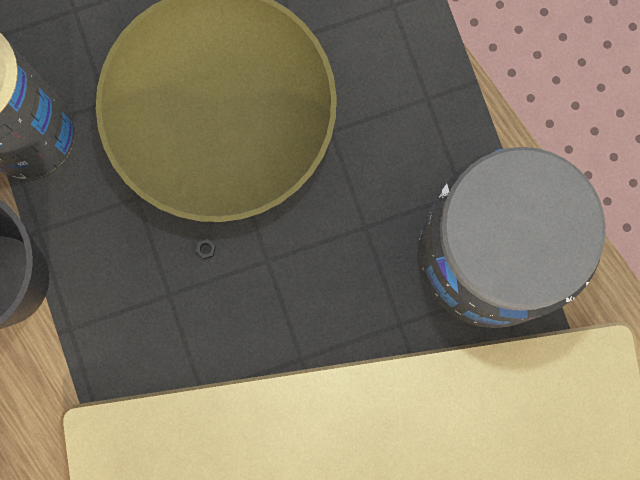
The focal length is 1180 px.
Is the jar's width bigger than 0.1 m? (Y/N)
N

how far apart the bowl @ (216, 106) and the jar @ (511, 237)
Give it in meters. Leave out the unit.
0.204

Of the bowl and the jar, which one is farther from the camera?
bowl

